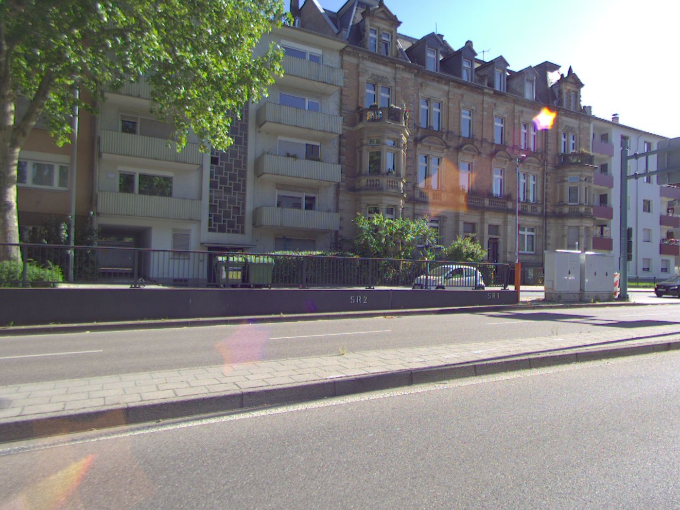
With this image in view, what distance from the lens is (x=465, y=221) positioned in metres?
36.5

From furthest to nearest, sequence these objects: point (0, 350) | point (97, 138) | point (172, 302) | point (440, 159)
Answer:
point (440, 159), point (97, 138), point (172, 302), point (0, 350)

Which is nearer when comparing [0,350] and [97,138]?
[0,350]

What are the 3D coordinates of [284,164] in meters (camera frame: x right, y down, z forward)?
(-3.05, -4.89, 26.99)

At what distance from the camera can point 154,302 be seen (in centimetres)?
1286

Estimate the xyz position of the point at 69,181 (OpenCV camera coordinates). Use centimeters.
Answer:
(-1294, -338, 2378)

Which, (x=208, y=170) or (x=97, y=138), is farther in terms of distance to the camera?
(x=208, y=170)

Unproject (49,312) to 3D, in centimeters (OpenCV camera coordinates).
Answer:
(-686, 131, 1177)

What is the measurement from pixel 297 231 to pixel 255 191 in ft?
10.9

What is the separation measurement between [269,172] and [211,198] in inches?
136

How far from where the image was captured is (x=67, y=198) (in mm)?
23618

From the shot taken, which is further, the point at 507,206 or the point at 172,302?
the point at 507,206

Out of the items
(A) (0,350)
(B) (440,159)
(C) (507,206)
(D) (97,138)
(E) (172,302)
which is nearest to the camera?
(A) (0,350)

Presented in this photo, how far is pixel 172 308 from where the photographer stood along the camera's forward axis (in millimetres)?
13082

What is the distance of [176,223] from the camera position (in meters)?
25.8

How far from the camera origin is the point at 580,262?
21241 millimetres

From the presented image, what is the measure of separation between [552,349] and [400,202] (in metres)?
24.1

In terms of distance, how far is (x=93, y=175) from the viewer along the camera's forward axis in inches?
946

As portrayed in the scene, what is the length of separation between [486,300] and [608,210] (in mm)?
30932

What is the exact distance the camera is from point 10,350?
8.43 m

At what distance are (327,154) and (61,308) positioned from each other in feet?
65.9

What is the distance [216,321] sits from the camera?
13.0 metres

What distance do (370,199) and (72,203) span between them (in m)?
15.7
